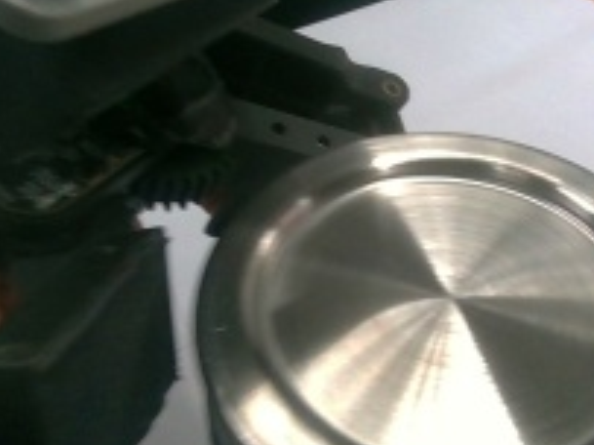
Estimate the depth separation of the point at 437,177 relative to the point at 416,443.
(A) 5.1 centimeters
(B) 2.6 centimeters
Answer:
B
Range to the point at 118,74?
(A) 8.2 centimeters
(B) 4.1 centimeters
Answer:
A
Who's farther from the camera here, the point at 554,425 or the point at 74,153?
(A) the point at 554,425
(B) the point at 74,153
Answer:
B
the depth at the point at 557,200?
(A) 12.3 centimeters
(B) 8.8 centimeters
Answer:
B
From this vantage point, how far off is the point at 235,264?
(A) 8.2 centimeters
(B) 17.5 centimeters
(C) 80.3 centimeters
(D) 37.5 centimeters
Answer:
A
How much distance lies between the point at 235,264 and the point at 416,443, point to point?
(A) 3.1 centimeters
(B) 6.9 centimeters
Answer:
A
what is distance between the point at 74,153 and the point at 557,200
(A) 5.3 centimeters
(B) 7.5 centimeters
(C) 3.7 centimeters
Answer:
B
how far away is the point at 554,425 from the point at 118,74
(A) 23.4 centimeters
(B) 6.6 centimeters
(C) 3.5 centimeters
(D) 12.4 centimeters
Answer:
B
